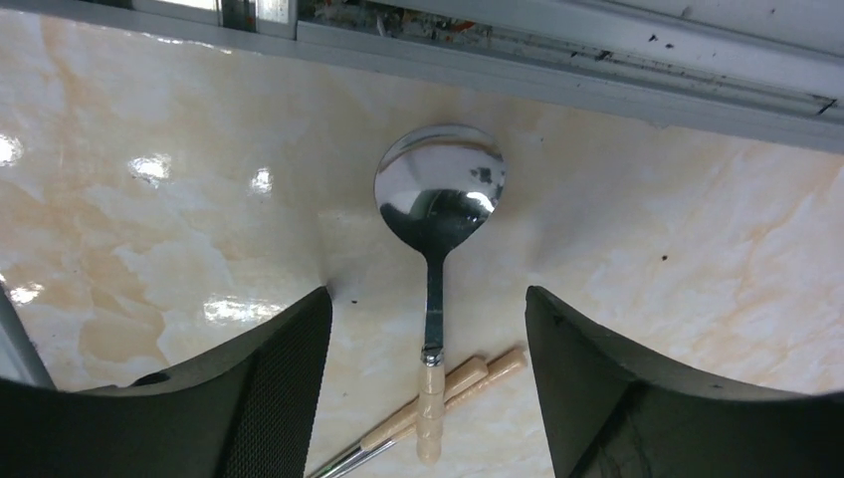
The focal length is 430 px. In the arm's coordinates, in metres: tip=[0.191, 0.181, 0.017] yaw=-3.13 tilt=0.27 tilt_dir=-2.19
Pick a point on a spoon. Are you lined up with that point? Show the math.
Spoon: at (441, 168)
Where the gripper would land: (429, 294)
Error right in the image ≈ 0.003 m
Error up in the image ≈ 0.051 m
Image right, in the arm's axes = (cos(yaw), sin(yaw)) = (cos(-3.13), sin(-3.13)) = (-1.000, -0.012)
Image up, in the arm's axes = (-sin(yaw), cos(yaw)) = (0.012, -1.000)
Move = error right · image right + error up · image up = 0.003 · (-1.000, -0.012) + 0.051 · (0.012, -1.000) = (-0.002, -0.051) m
New position = tip + move = (0.191, 0.181) + (-0.002, -0.051) = (0.189, 0.130) m
Distance to move = √((-0.002)² + (-0.051)²) = 0.051 m
Lined up (within 0.02 m)? 0.051 ≥ 0.02, so no
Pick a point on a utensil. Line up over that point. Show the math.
Utensil: at (511, 362)
Where the gripper would land: (429, 294)
Error right in the image ≈ 0.036 m
Error up in the image ≈ -0.048 m
Image right, in the arm's axes = (cos(yaw), sin(yaw)) = (cos(-3.13), sin(-3.13)) = (-1.000, -0.012)
Image up, in the arm's axes = (-sin(yaw), cos(yaw)) = (0.012, -1.000)
Move = error right · image right + error up · image up = 0.036 · (-1.000, -0.012) + (-0.048) · (0.012, -1.000) = (-0.037, 0.048) m
New position = tip + move = (0.191, 0.181) + (-0.037, 0.048) = (0.154, 0.229) m
Distance to move = √((-0.037)² + 0.048²) = 0.061 m
Lined up already (within 0.02 m)? 0.061 ≥ 0.02, so no
